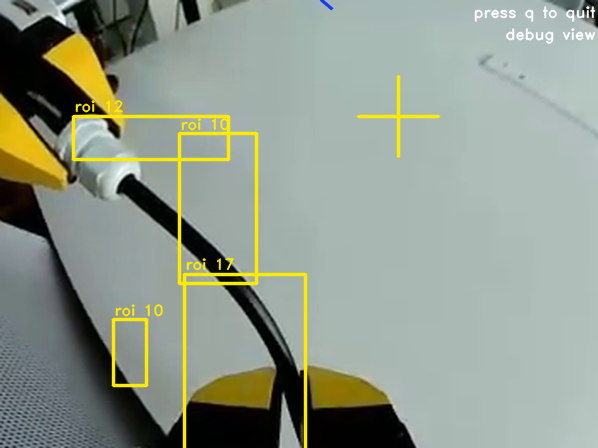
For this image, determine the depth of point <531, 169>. about 32.6 cm
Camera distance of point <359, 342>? about 24.1 cm
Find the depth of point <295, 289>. about 26.7 cm
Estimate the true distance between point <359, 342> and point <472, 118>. about 29.3 cm
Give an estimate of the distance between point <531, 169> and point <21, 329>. about 50.5 cm
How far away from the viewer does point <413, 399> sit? about 21.4 cm
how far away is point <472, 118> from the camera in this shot about 37.3 cm
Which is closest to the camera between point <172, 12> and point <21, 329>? point <21, 329>
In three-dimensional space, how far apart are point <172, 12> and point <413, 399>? about 204.4 cm
